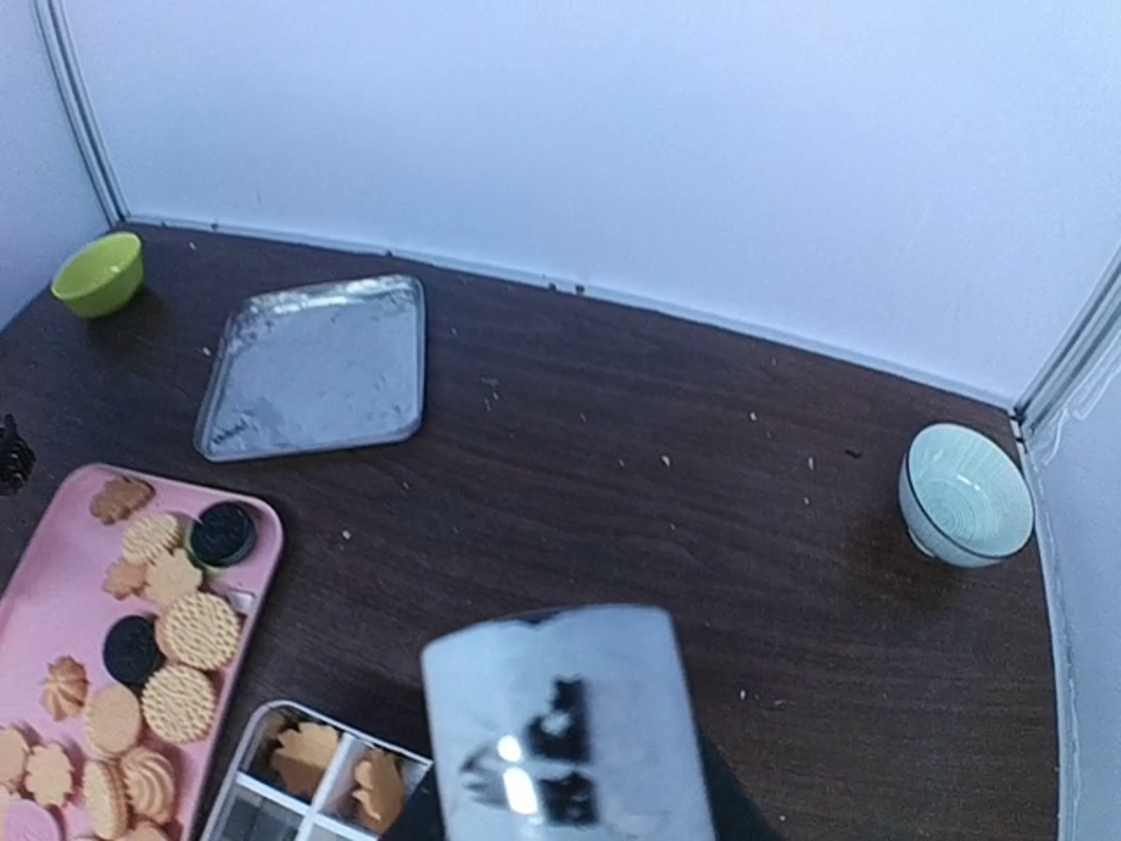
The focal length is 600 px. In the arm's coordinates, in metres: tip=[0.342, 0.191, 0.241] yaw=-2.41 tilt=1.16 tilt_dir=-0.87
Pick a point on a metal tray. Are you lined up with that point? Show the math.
Metal tray: pixel (321, 363)
Spot straight below the gripper: (579, 734)
Error right in the image ≈ -0.197 m
Error up in the image ≈ 0.324 m
Image right, in the arm's axes = (cos(yaw), sin(yaw)) = (cos(-2.41), sin(-2.41)) = (-0.744, -0.668)
Image up, in the arm's axes = (-sin(yaw), cos(yaw)) = (0.668, -0.744)
Move = error right · image right + error up · image up = -0.197 · (-0.744, -0.668) + 0.324 · (0.668, -0.744) = (0.363, -0.109) m
Target = tip + move = (0.342, 0.191) + (0.363, -0.109) = (0.705, 0.082) m
Distance to move = √(0.363² + (-0.109)²) = 0.379 m
Lined up (within 0.02 m)? 0.379 ≥ 0.02, so no
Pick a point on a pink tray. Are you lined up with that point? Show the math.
Pink tray: pixel (72, 547)
Spot straight below the gripper: (579, 734)
Error right in the image ≈ -0.363 m
Error up in the image ≈ 0.131 m
Image right, in the arm's axes = (cos(yaw), sin(yaw)) = (cos(-2.41), sin(-2.41)) = (-0.744, -0.668)
Image up, in the arm's axes = (-sin(yaw), cos(yaw)) = (0.668, -0.744)
Move = error right · image right + error up · image up = -0.363 · (-0.744, -0.668) + 0.131 · (0.668, -0.744) = (0.358, 0.145) m
Target = tip + move = (0.342, 0.191) + (0.358, 0.145) = (0.700, 0.336) m
Distance to move = √(0.358² + 0.145²) = 0.386 m
Lined up (within 0.02 m)? 0.386 ≥ 0.02, so no
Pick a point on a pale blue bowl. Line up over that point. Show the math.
Pale blue bowl: pixel (964, 491)
Spot straight below the gripper: (579, 734)
Error right in the image ≈ 0.306 m
Error up in the image ≈ 0.191 m
Image right, in the arm's axes = (cos(yaw), sin(yaw)) = (cos(-2.41), sin(-2.41)) = (-0.744, -0.668)
Image up, in the arm's axes = (-sin(yaw), cos(yaw)) = (0.668, -0.744)
Move = error right · image right + error up · image up = 0.306 · (-0.744, -0.668) + 0.191 · (0.668, -0.744) = (-0.100, -0.347) m
Target = tip + move = (0.342, 0.191) + (-0.100, -0.347) = (0.242, -0.156) m
Distance to move = √((-0.100)² + (-0.347)²) = 0.361 m
Lined up before moving (within 0.02 m)? 0.361 ≥ 0.02, so no
